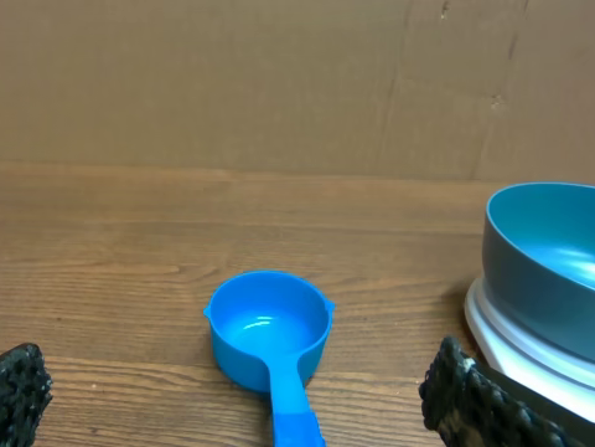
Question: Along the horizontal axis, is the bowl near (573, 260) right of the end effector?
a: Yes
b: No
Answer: a: Yes

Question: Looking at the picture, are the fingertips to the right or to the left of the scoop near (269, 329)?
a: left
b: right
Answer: a: left

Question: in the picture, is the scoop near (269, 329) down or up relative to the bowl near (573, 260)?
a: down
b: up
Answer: a: down

